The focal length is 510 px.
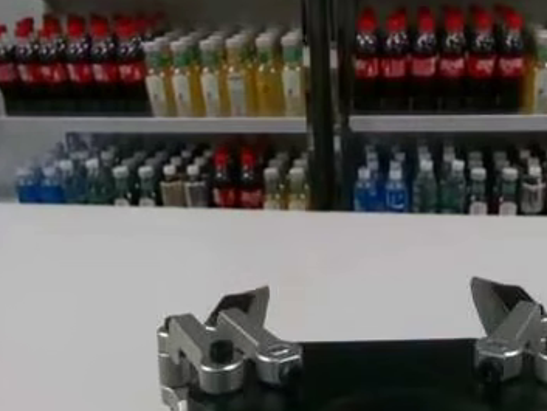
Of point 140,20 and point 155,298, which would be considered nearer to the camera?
point 155,298

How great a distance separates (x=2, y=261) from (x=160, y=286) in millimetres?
191

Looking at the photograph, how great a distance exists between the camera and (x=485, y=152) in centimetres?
139.0

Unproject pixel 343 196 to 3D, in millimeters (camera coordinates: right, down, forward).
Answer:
(186, -24, 1321)

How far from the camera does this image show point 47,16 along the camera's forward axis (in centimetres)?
161.9

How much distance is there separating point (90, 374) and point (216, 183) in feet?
3.432

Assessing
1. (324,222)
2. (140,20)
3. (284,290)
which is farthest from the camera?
(140,20)

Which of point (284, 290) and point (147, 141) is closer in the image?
point (284, 290)

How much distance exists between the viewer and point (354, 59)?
48.80 inches

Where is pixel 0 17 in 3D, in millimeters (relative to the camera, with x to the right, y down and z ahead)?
(-787, -552, 1609)

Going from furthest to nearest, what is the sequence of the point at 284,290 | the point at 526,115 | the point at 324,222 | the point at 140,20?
the point at 140,20
the point at 526,115
the point at 324,222
the point at 284,290

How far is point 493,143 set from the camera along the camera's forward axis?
1403 millimetres

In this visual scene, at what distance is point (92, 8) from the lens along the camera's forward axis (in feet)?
5.413

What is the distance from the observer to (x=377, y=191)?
132.8 centimetres

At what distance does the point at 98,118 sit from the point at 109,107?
0.049m

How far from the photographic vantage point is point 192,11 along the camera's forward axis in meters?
1.573

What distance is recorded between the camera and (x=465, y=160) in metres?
1.352

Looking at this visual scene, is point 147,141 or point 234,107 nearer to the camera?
point 234,107

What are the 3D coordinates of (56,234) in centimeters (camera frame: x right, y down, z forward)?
(-24.0, 3.2, 62.3)

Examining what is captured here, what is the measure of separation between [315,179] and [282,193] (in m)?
0.158

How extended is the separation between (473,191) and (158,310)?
3.288 ft

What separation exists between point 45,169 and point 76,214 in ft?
3.267

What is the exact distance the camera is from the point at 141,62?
1384mm
